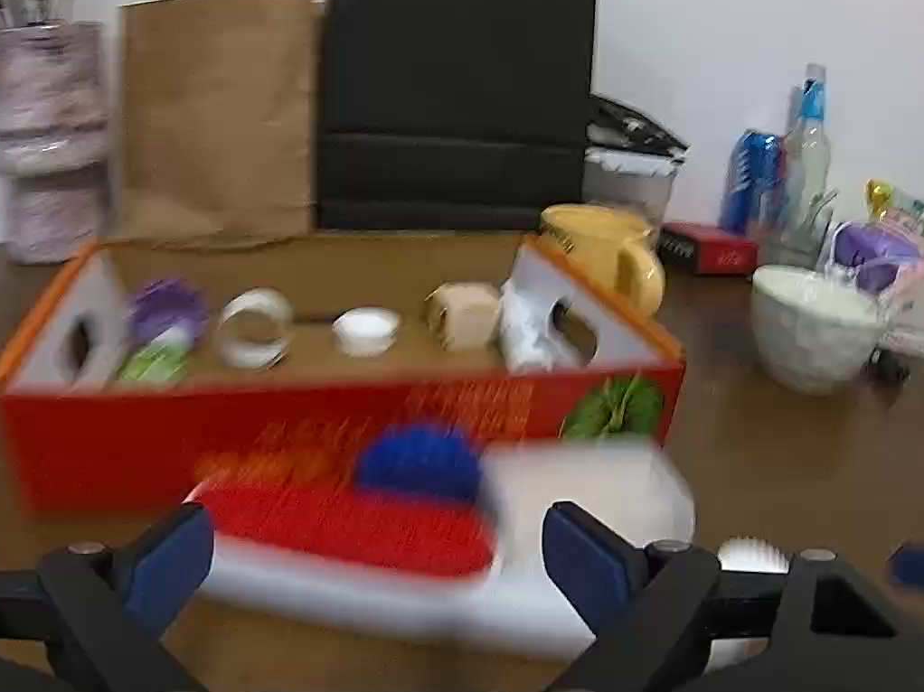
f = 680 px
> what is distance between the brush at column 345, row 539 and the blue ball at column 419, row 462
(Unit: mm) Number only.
46
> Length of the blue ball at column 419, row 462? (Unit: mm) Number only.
52
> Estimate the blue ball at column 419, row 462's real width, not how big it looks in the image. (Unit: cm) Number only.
3.3
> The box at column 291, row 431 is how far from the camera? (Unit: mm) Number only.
286
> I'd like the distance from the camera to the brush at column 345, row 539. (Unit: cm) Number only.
25.0
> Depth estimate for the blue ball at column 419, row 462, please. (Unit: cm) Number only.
27.4
